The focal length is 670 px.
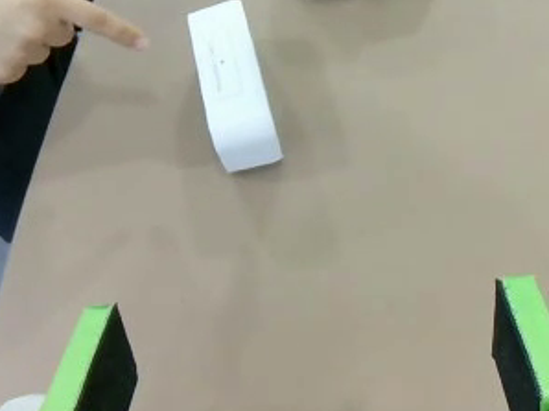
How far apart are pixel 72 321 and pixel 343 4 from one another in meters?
0.377

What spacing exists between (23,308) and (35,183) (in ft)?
0.374

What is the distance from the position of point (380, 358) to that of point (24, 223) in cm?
32.1

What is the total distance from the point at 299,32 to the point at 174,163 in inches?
6.65

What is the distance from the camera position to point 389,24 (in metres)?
0.599

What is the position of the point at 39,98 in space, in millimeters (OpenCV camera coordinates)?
(-299, -129, 806)

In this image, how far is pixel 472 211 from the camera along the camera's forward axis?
52.7cm

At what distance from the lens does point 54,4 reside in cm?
44.0

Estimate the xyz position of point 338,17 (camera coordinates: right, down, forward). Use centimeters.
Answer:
(5.9, -17.5, 60.6)

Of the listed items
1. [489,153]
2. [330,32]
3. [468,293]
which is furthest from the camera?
[330,32]

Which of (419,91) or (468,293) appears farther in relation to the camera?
(419,91)

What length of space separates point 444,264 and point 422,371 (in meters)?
0.086

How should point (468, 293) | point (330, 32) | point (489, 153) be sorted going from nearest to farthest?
point (468, 293) < point (489, 153) < point (330, 32)

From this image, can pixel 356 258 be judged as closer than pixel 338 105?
Yes

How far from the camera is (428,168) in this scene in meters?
0.545

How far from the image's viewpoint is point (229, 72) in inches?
20.17

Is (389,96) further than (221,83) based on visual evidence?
Yes

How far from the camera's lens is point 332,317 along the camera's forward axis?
1.671 feet

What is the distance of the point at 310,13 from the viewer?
2.003 ft

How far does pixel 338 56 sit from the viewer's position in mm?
591

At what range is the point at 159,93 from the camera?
1.955 ft

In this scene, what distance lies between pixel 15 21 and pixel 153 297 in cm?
23.8

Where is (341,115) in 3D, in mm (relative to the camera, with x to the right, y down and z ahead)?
(58, -77, 569)
